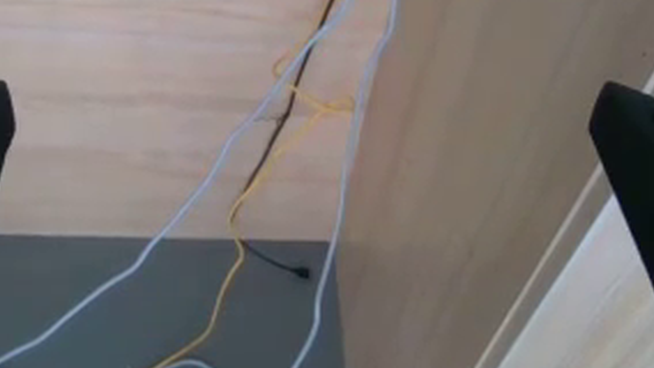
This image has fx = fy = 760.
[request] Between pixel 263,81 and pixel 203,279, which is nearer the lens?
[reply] pixel 263,81
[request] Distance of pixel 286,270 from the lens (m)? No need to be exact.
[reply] about 1.3 m
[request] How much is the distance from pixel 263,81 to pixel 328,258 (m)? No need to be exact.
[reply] about 0.4 m
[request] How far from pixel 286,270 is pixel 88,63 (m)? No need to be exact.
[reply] about 0.5 m
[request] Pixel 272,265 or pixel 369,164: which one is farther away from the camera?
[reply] pixel 272,265
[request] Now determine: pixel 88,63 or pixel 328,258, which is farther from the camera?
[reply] pixel 328,258
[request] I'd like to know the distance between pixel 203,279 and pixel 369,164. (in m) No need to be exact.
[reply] about 0.4 m
